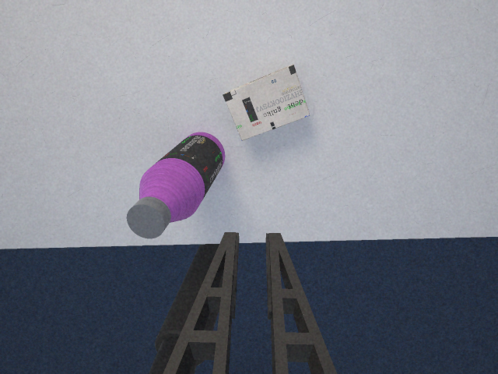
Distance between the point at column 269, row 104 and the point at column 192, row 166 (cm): 10
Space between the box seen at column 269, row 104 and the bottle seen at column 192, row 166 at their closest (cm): 3
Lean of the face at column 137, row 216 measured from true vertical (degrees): 90
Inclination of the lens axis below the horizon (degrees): 64
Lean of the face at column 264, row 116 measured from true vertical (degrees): 90
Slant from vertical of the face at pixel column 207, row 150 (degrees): 0
